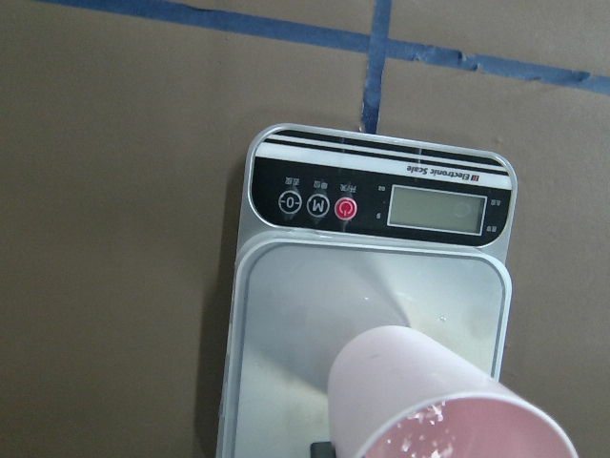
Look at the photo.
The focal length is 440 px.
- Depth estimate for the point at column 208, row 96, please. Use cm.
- approx. 23.1 cm
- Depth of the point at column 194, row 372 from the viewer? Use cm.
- approx. 24.7 cm
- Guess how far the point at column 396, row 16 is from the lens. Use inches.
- approx. 9.5 in
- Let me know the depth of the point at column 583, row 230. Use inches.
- approx. 11.0 in
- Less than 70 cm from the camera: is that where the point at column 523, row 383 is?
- yep
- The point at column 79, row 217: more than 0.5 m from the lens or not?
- nope
